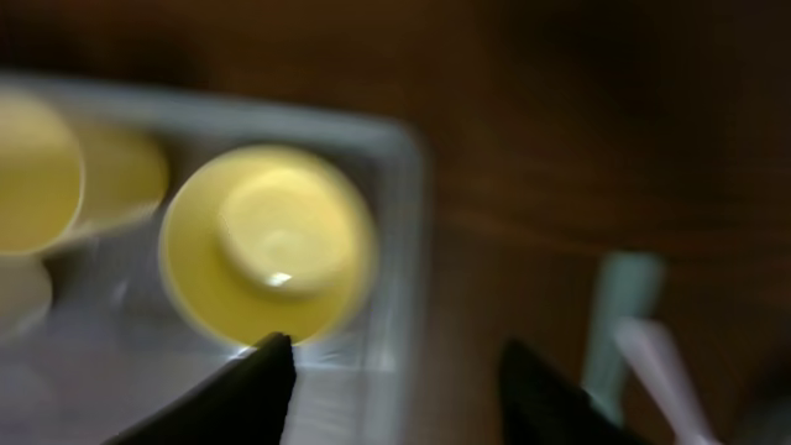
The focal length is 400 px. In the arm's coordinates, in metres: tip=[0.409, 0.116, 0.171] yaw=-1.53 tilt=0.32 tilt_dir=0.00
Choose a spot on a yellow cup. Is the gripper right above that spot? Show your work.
Yellow cup: at (83, 168)
Going straight down, the gripper lands at: (389, 241)
Error right in the image ≈ -0.141 m
Error up in the image ≈ 0.049 m
Image right, in the arm's axes = (cos(yaw), sin(yaw)) = (cos(-1.53), sin(-1.53)) = (0.041, -0.999)
Image up, in the arm's axes = (-sin(yaw), cos(yaw)) = (0.999, 0.041)
Move = error right × image right + error up × image up = -0.141 × (0.041, -0.999) + 0.049 × (0.999, 0.041) = (0.043, 0.143) m
New position = tip + move = (0.409, 0.116) + (0.043, 0.143) = (0.452, 0.259) m
Length of the move = √(0.043² + 0.143²) = 0.149 m
Lined up (within 0.02 m)? 0.149 ≥ 0.02, so no
